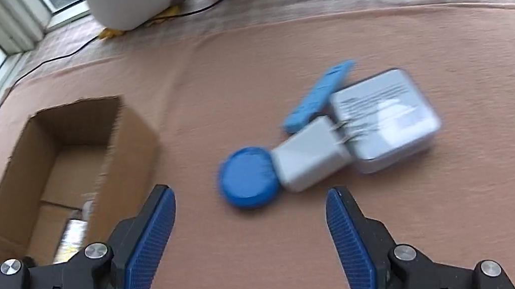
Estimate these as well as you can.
Which way the grey square box @ [389, 121] moves to reach the blue round lid @ [248, 177], left or right in the image: left.
The position of the blue stand @ [318, 94], relative to the blue round lid @ [248, 177] in the camera's left/right, up/down and forward/back directions, is 5.7 cm right, 6.3 cm up and 1.7 cm forward.
